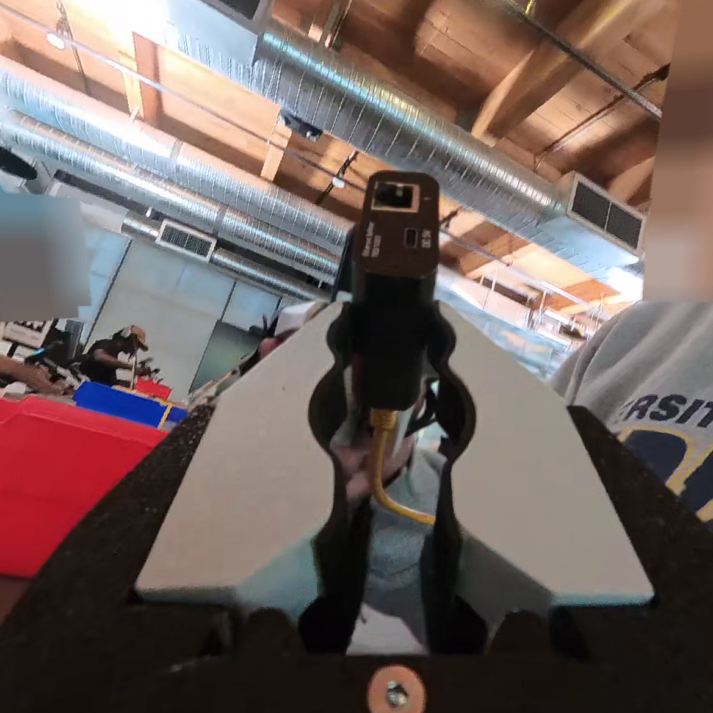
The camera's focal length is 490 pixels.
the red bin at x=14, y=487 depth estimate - 33.4 cm.
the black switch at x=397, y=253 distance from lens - 12.6 cm.
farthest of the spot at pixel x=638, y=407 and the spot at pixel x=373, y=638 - The spot at pixel x=373, y=638.
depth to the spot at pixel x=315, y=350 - 11.2 cm.
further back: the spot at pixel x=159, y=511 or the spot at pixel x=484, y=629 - The spot at pixel x=484, y=629.
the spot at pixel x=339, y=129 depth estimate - 295.9 cm.
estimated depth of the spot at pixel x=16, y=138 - 499.4 cm.
